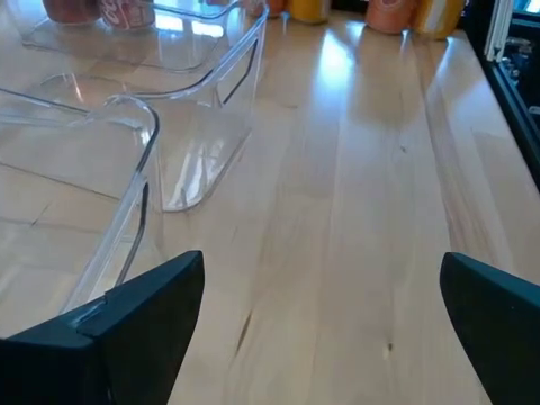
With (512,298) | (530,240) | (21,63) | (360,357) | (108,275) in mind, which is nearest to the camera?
(512,298)

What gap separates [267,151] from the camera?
339 mm

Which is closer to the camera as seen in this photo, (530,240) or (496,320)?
(496,320)

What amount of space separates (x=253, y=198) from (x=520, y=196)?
23.9 centimetres

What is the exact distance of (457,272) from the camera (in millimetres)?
94

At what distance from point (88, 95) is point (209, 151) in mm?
157

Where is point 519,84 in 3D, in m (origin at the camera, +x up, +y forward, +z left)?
(0.198, 0.602, -0.419)

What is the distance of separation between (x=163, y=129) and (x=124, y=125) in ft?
0.123

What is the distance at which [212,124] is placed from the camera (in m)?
0.363

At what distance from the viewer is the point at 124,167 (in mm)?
310

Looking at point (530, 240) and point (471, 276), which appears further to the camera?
point (530, 240)

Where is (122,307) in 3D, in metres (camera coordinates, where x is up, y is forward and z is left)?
(-0.020, 0.070, 0.029)

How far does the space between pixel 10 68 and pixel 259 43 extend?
0.294m

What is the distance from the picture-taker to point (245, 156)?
331mm

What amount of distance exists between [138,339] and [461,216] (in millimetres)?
292

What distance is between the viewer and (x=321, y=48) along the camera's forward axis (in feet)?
1.637

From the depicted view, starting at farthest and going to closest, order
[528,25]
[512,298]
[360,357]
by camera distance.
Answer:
1. [528,25]
2. [360,357]
3. [512,298]

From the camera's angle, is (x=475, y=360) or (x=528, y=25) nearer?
(x=475, y=360)

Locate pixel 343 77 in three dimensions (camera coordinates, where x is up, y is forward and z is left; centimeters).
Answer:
(15.4, 44.8, -9.1)

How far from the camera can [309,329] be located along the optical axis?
222 mm

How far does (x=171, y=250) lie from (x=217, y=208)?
0.164 feet

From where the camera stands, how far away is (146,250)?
253 millimetres

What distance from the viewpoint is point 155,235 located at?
26.3cm
